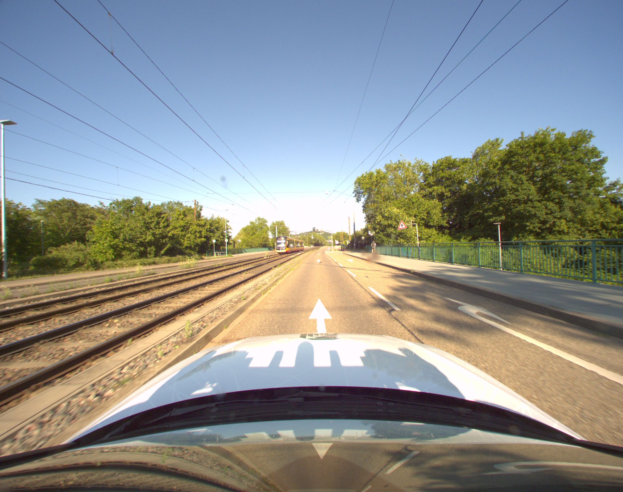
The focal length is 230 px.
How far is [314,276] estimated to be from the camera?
37.6 ft

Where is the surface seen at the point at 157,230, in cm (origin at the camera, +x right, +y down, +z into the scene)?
(-1611, -139, 2370)

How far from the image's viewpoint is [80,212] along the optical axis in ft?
159

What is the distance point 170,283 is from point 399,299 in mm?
9401

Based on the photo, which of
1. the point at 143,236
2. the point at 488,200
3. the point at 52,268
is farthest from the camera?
the point at 488,200

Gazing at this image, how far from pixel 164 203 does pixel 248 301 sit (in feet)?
227

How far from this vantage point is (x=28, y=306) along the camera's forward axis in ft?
20.8

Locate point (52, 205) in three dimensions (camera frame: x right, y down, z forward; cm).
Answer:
(-5026, -730, 4450)

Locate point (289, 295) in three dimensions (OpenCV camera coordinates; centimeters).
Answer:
(-80, 156, 718)

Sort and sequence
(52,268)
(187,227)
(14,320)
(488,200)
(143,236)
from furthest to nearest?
(187,227) > (488,200) > (143,236) > (52,268) > (14,320)

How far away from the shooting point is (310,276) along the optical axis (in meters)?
11.8

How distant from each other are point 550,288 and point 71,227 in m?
71.4

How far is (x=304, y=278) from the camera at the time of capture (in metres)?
11.1

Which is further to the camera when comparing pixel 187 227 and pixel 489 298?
pixel 187 227

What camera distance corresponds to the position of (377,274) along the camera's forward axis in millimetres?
12204

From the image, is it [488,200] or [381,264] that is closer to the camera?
[381,264]

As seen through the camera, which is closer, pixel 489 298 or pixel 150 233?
pixel 489 298

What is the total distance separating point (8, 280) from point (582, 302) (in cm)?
2340

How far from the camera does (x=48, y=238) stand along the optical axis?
141 ft

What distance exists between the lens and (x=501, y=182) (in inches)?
1121

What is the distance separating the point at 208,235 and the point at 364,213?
106 feet

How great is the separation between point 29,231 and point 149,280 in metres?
46.0

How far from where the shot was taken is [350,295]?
282 inches
